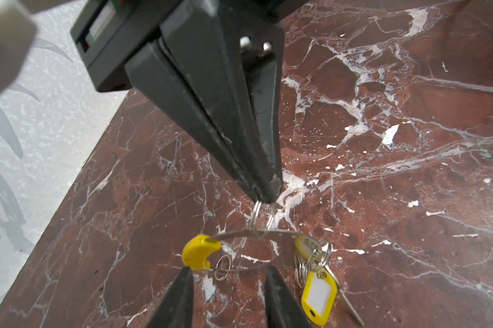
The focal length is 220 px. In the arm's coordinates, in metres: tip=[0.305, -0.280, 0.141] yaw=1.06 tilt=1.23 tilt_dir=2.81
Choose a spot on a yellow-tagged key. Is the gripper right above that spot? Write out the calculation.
Yellow-tagged key: at (320, 288)
Going straight down, the gripper lands at: (297, 318)
Gap right in the picture ≈ 0.024 m
Gap up in the picture ≈ 0.016 m
Picture right, in the arm's axes = (cos(yaw), sin(yaw)) = (cos(1.06), sin(1.06)) = (0.489, 0.872)
Picture up, in the arm's axes = (-sin(yaw), cos(yaw)) = (-0.872, 0.489)
Move = gap right * picture right + gap up * picture up = 0.024 * (0.489, 0.872) + 0.016 * (-0.872, 0.489) = (-0.002, 0.029) m
Target = tip + move = (0.305, -0.280) + (-0.002, 0.029) = (0.303, -0.251) m
Distance to move = sqrt((-0.002)^2 + 0.029^2) = 0.029 m
Lined up (within 0.02 m)? 0.029 >= 0.02, so no
